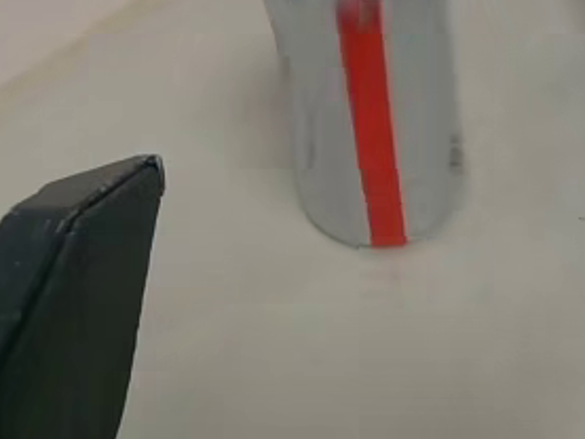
1. what's the real distance pixel <431, 62> to pixel <522, 195>
Measure in centimeters. Answer in a sentence.
The direct distance between pixel <431, 62> and pixel <522, 195> works out to 6.9 centimeters.
2. How far does pixel <465, 300> lie from the point of view of this shot? Measure in centimeters. Tell me briefly.
The camera's distance to pixel <465, 300> comes out to 22.5 centimeters.
3. Please compare pixel <522, 195> and pixel <357, 17> and say which is nearer to the camera. Answer in a sentence.
Checking pixel <522, 195> against pixel <357, 17>, the one with less depth is pixel <357, 17>.
4. Depth of pixel <431, 62> from the viewer? Measure in centimeters. Tell me briefly.
The distance between the lens and pixel <431, 62> is 19.4 centimeters.
5. How far away from the viewer does pixel <341, 300> sit? Measure in centimeters. Tell me briefly.
Measured from the camera, pixel <341, 300> is 23.1 centimeters away.
6. Report the point-to-point distance between pixel <357, 17> and pixel <366, 304>. Measure in centimeters. Tell me briefly.
The distance of pixel <357, 17> from pixel <366, 304> is about 8.4 centimeters.
